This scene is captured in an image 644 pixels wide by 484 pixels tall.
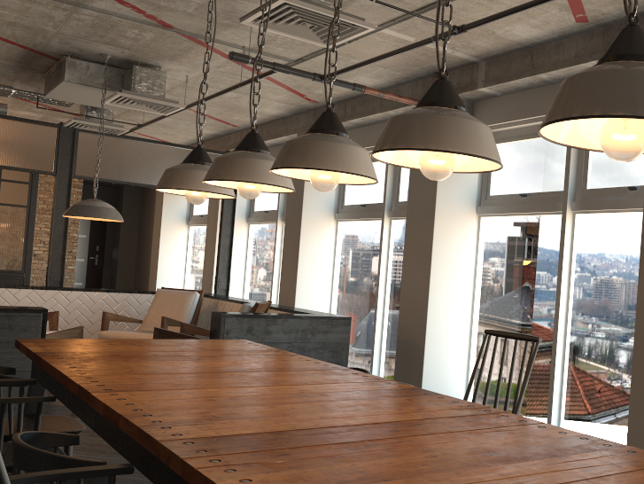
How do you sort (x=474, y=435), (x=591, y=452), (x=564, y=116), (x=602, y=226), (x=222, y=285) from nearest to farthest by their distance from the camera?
(x=564, y=116)
(x=591, y=452)
(x=474, y=435)
(x=602, y=226)
(x=222, y=285)

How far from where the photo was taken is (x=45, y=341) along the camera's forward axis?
406 centimetres

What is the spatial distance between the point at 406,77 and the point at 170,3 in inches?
85.5

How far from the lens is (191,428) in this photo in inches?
83.2

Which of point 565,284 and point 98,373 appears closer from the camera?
point 98,373

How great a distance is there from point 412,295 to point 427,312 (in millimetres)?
289

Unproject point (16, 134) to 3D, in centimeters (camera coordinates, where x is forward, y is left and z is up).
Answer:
(968, 338, 122)

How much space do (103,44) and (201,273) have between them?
656 centimetres

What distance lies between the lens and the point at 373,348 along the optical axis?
8.08 meters

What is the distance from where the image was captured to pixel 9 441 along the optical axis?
3463 millimetres

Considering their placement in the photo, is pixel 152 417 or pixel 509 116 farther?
pixel 509 116

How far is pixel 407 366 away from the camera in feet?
21.8

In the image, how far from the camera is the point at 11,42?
7.75m

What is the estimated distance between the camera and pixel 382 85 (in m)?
7.48

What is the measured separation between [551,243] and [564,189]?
487mm

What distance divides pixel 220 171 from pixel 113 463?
248 cm

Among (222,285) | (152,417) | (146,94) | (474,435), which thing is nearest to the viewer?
(474,435)

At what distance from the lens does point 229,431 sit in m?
2.09

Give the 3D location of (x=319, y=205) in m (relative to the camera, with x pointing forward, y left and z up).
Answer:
(9.11, 0.01, 0.44)

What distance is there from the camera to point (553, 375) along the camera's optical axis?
5.58 meters

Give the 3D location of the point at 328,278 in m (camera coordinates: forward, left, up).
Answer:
(9.20, -0.09, -0.45)

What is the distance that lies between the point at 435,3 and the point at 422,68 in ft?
5.37

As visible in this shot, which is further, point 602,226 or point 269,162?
point 602,226
